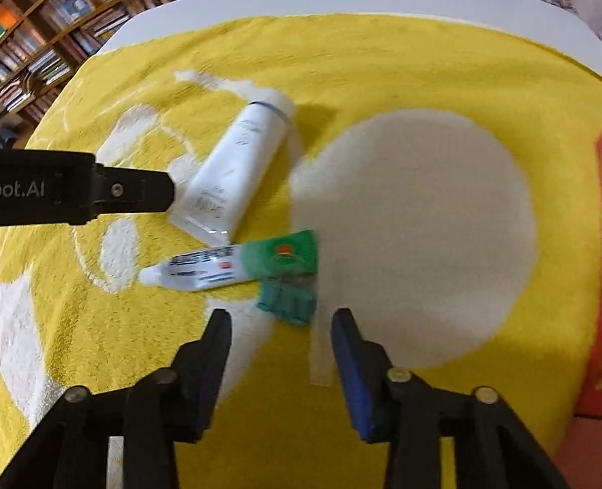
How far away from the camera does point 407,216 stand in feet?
0.496

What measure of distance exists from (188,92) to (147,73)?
0.316ft

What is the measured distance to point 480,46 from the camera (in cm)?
18.8

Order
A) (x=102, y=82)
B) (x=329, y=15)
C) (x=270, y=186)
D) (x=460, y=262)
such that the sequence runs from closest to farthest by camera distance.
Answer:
1. (x=460, y=262)
2. (x=270, y=186)
3. (x=329, y=15)
4. (x=102, y=82)

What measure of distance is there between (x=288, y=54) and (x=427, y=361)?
0.786 ft

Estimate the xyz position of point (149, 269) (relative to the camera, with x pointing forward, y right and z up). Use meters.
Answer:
(0.162, -0.087, -0.015)

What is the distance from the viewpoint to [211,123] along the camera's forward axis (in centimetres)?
20.2

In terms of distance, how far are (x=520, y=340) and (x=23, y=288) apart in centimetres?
36.1

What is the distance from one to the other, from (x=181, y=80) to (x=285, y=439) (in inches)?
10.73

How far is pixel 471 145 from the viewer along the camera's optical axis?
15.9cm

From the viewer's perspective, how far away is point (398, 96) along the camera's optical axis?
0.182 meters

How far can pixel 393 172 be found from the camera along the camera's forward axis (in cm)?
16.2

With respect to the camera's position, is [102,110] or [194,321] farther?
[102,110]

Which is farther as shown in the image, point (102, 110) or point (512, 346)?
point (102, 110)

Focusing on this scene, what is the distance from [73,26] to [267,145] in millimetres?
1655

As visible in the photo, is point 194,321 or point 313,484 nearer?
point 313,484

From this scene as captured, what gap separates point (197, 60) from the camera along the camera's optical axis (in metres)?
0.244

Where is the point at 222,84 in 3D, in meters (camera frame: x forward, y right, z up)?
(0.217, -0.061, 0.129)

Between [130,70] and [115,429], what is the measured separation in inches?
14.29

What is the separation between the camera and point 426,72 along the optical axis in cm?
18.6

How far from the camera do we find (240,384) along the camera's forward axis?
0.134 m

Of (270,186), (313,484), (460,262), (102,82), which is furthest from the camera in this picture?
(102,82)

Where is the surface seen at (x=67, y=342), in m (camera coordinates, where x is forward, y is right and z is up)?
(0.159, -0.161, -0.069)
